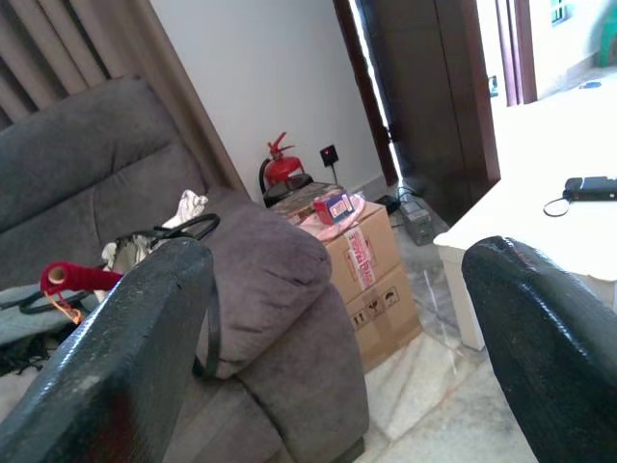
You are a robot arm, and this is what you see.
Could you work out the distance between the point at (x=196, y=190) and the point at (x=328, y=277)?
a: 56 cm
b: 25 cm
a: 56 cm
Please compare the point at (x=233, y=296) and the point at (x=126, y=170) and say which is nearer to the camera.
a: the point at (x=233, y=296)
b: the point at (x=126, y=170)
a: the point at (x=233, y=296)
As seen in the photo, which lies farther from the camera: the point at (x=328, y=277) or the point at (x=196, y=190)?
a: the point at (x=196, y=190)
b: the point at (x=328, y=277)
a: the point at (x=196, y=190)
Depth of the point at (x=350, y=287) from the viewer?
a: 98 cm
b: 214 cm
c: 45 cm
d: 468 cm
a: 98 cm
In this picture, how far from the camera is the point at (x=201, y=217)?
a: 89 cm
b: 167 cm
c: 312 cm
a: 89 cm
